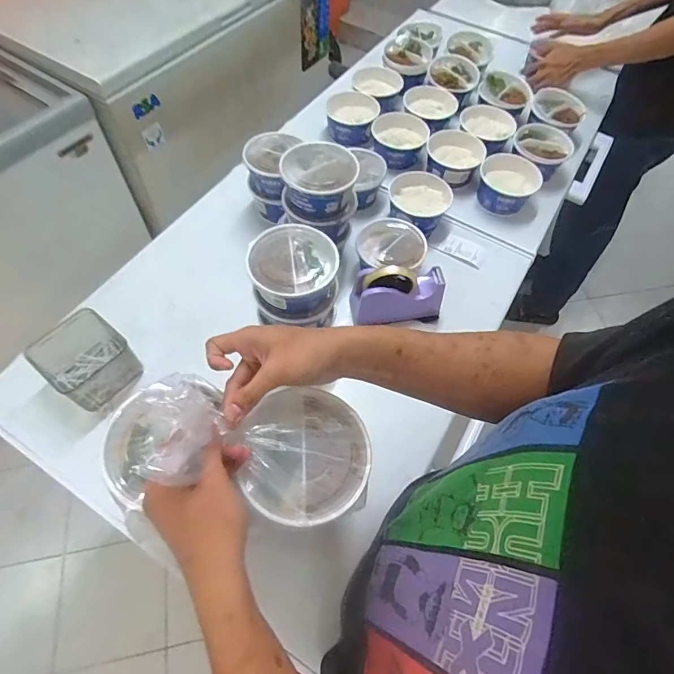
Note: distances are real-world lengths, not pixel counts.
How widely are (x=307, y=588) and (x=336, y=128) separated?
940 millimetres

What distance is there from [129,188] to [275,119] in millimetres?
680

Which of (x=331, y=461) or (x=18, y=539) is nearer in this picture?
(x=331, y=461)

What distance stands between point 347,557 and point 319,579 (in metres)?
0.049

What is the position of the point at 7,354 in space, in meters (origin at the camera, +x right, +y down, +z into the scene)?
(-0.920, 0.050, 1.210)

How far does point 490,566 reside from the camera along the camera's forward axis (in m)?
0.240

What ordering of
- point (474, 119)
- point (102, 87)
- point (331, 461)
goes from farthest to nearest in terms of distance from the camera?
1. point (102, 87)
2. point (474, 119)
3. point (331, 461)

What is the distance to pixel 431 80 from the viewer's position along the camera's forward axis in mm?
1120

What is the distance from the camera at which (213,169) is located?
1583mm

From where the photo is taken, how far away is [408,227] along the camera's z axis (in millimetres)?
832

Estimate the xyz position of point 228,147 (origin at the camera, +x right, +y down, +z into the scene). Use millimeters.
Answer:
(-399, -697, 1597)

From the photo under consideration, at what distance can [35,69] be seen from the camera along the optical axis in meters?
1.189

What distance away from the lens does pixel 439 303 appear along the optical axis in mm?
772

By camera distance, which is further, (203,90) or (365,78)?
(203,90)

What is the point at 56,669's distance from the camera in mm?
1181

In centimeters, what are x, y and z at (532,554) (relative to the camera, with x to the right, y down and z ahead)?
(9.8, 10.9, 21.8)

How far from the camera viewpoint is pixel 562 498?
0.218 metres

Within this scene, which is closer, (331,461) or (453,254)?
(331,461)

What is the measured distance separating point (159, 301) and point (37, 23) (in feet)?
3.475

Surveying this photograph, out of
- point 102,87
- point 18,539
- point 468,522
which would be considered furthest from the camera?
point 18,539

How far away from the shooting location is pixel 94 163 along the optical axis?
129.3 centimetres

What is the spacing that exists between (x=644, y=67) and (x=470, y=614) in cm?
126.5

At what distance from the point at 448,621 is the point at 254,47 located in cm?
174.9
